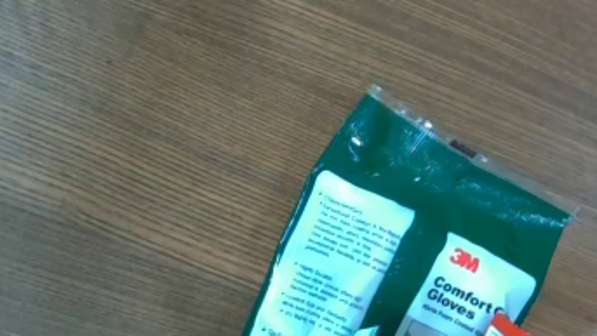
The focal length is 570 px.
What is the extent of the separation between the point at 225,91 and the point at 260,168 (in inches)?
1.60

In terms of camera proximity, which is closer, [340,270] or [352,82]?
[340,270]

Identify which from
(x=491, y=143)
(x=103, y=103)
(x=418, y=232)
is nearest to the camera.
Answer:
(x=103, y=103)

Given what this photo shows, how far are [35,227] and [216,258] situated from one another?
3.34 inches

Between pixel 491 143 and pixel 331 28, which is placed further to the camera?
pixel 491 143

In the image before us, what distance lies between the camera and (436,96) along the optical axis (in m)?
0.301

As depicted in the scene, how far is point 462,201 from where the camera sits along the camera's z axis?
28.6 cm

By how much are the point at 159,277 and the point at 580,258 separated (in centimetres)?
22.7

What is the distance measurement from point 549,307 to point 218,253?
0.183 m

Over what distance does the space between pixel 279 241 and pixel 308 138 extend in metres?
0.053

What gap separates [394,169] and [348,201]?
27 mm

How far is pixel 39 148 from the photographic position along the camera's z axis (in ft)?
0.814

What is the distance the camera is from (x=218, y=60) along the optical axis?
0.272 m

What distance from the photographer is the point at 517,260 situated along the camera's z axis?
11.60 inches

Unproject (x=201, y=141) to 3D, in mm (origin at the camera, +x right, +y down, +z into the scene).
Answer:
(-47, -12, 269)

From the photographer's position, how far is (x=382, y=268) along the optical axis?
27.3 centimetres

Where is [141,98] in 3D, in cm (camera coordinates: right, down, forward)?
(-7.4, -3.3, 26.1)

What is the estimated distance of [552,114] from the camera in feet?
1.044

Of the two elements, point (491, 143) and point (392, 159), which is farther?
point (491, 143)

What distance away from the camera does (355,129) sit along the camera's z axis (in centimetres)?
27.2

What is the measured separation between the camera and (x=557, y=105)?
1.047 ft

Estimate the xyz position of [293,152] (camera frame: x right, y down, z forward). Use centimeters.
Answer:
(-0.3, -0.8, 28.0)

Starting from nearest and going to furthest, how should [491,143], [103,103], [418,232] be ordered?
[103,103], [418,232], [491,143]
